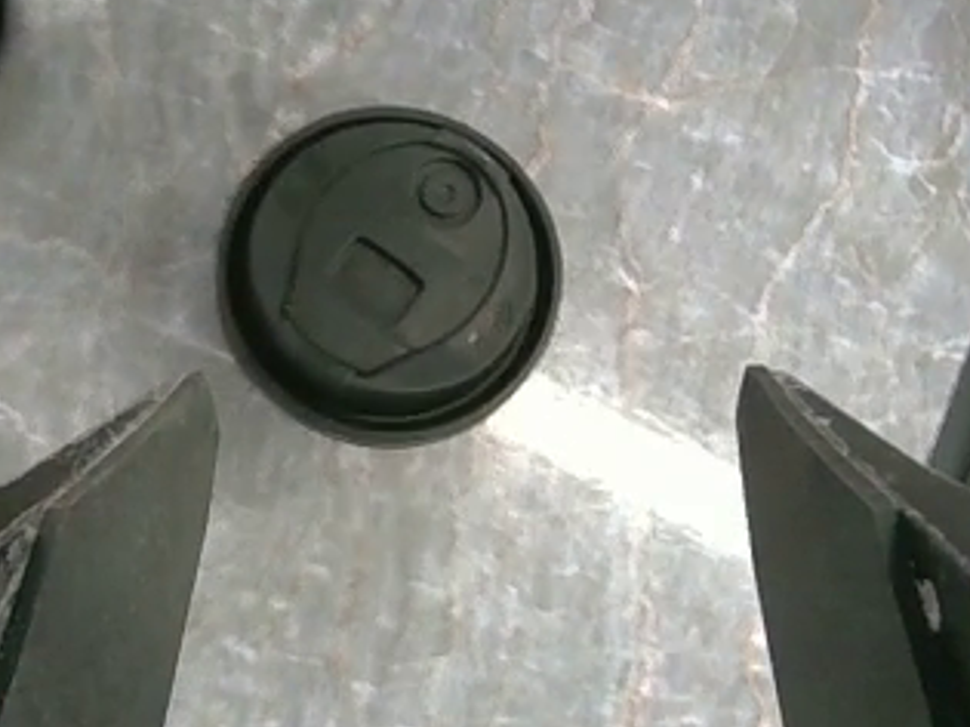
1. Could you tell me the width of the black lid at (389, 244)?
[A] 8.5 centimetres
[B] 3.1 centimetres
[C] 5.1 centimetres
A
2. For this image, determine the depth of the black lid at (389, 244).
[A] 5.7 centimetres
[B] 17.2 centimetres
[C] 29.9 centimetres
[D] 9.9 centimetres
C
